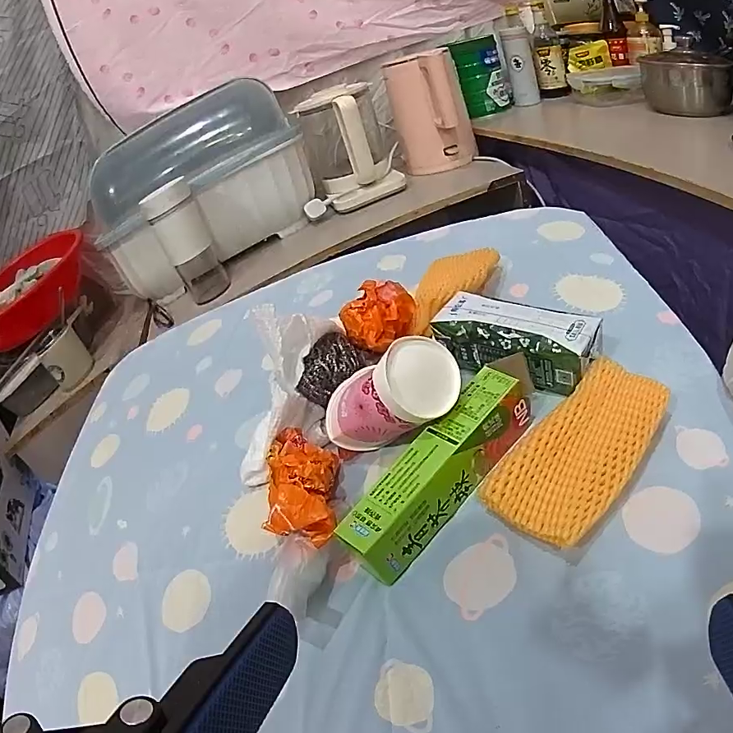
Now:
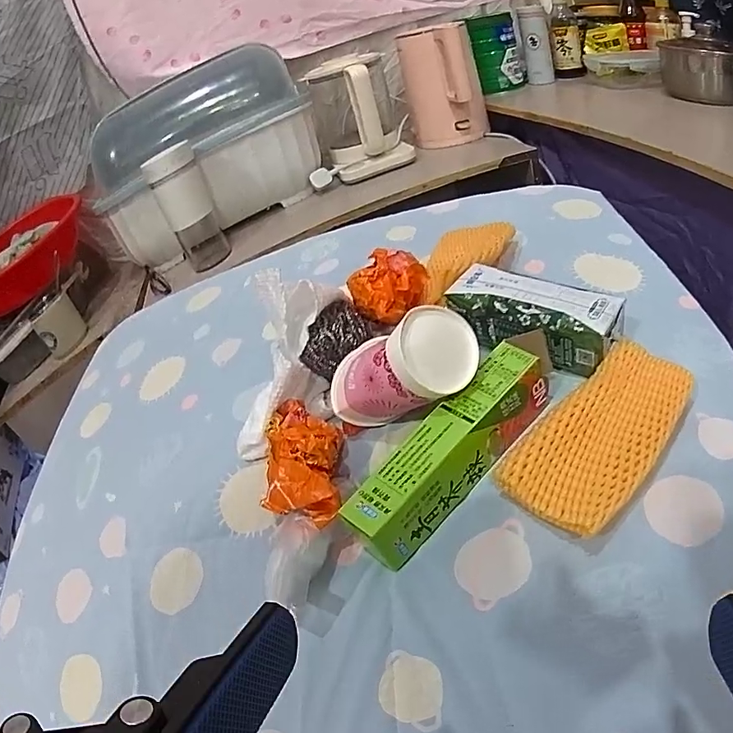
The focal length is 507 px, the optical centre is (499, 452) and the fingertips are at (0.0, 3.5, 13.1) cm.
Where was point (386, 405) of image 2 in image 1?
[376, 431]
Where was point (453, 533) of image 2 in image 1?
[442, 549]
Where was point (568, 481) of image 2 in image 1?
[548, 496]
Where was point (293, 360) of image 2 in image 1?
[290, 391]
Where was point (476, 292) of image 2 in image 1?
[460, 320]
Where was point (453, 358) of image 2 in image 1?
[436, 385]
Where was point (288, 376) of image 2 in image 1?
[285, 406]
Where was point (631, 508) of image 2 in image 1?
[609, 519]
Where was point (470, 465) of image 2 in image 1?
[456, 484]
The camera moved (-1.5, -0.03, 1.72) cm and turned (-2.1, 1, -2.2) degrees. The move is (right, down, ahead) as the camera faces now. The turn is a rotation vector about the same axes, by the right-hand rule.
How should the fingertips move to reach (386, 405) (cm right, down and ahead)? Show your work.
Match in image 1: (376, 431)
Lens distortion: small
With the camera's turn undone = (376, 431) rotated by (2.1, -1, 2.2) degrees = (368, 407)
Shift in x = 368 - 386 = -18 px
Pixels from centre = 368 - 499 = -131 px
Depth = (focal length * move right - pixels from centre * move ahead) / shift = (507 * (-1.5) - (-131) * 1.72) / (-18) = (-760.5 - (-225.32)) / (-18) = -535.18 / (-18) = 29.7 cm
Right of the camera = (x - centre x) * depth / focal length = (386 - 499) * 29.7 / 507 = -6.6 cm
Down from the camera = (y - centre y) * depth / focal length = (405 - 452) * 29.7 / 507 = -2.8 cm
From the fingertips = (right, down, depth) - fingertips = (-6.6, -2.8, 29.7) - (0.0, 3.5, 13.1) = (-6.6, -6.3, 16.6) cm
Between the fingers? no
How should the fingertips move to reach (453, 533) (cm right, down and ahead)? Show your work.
Match in image 1: (442, 549)
Lens distortion: small
With the camera's turn undone = (442, 549) rotated by (2.1, -1, 2.2) degrees = (430, 528)
Shift in x = 430 - 453 = -23 px
Pixels from centre = 430 - 499 = -69 px
Depth = (focal length * move right - pixels from centre * move ahead) / shift = (507 * (-1.5) - (-69) * 1.72) / (-23) = (-760.5 - (-118.68)) / (-23) = -641.82 / (-23) = 27.9 cm
Right of the camera = (x - centre x) * depth / focal length = (453 - 499) * 27.9 / 507 = -2.5 cm
Down from the camera = (y - centre y) * depth / focal length = (533 - 452) * 27.9 / 507 = 4.5 cm
From the fingertips = (right, down, depth) - fingertips = (-2.5, 4.5, 27.9) - (0.0, 3.5, 13.1) = (-2.5, 1.0, 14.8) cm
Between the fingers? no
